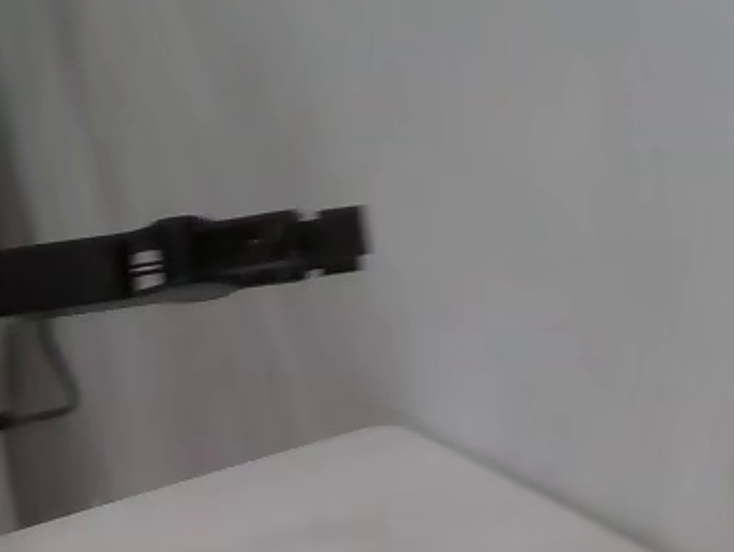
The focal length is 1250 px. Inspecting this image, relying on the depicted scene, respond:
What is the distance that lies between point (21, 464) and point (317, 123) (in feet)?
3.702

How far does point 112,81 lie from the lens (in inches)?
48.17

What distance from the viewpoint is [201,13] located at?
3.376 feet

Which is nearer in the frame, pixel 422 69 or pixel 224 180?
pixel 422 69

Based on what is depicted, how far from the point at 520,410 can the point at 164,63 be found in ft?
1.665

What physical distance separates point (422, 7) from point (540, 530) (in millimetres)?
324

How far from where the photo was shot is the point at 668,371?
2.199 feet

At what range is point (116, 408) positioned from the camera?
1.447 m

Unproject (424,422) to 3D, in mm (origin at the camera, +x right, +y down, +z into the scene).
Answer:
(41, 104, 895)

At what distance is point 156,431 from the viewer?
135.1 centimetres

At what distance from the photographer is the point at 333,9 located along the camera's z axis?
860mm

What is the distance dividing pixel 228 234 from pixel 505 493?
40.4cm

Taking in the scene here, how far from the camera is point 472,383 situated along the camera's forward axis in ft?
2.723

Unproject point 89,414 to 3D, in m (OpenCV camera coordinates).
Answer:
(-0.336, 0.168, 1.534)

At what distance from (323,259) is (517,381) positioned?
1.172 feet

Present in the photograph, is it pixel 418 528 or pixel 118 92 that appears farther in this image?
pixel 118 92

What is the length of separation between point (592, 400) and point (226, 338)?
0.488m

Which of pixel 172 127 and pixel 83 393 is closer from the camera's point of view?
pixel 172 127

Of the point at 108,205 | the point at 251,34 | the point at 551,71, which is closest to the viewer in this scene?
the point at 551,71

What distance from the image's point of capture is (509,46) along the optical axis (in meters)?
0.712

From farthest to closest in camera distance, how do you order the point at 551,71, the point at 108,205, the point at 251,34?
1. the point at 108,205
2. the point at 251,34
3. the point at 551,71

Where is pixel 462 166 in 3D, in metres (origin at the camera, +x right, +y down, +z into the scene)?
(0.060, -0.069, 0.779)

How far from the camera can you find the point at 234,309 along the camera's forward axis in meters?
1.111
